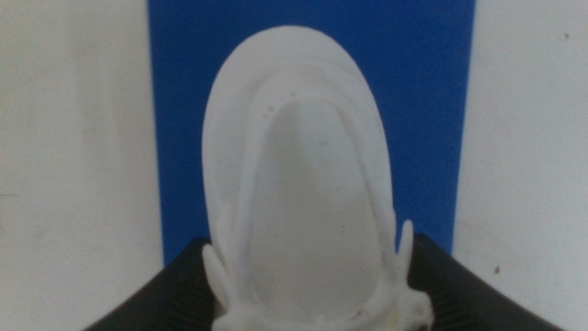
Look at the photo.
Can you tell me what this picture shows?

A blurry close-up of a pale, rounded object between two dark gripper fingers, over a blue strip on a whitish surface.

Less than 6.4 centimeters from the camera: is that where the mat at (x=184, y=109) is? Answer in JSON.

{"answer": false}

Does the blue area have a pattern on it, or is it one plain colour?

Plain, solid blue

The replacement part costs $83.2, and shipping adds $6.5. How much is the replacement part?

$83.2

